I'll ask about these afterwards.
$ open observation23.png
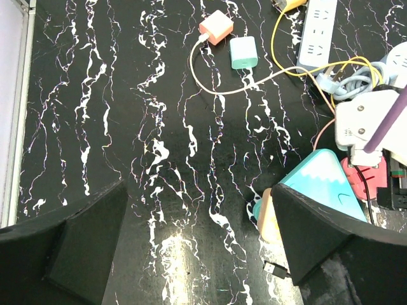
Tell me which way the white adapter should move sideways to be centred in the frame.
left
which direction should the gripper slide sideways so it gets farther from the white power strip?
left
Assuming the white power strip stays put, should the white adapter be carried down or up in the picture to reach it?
up
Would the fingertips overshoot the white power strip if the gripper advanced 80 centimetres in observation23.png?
yes
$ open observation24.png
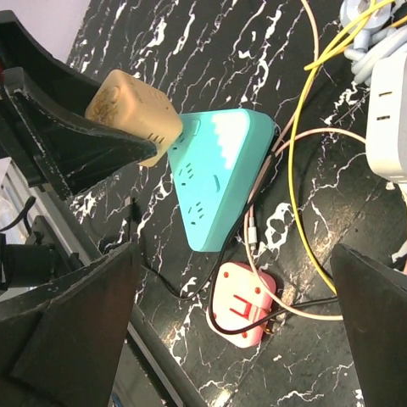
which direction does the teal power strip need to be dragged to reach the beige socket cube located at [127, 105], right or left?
left
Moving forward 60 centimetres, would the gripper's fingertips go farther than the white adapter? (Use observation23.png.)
yes
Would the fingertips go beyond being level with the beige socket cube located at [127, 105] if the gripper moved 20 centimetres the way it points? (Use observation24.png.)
yes
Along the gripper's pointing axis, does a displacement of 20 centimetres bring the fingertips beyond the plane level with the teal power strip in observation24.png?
yes
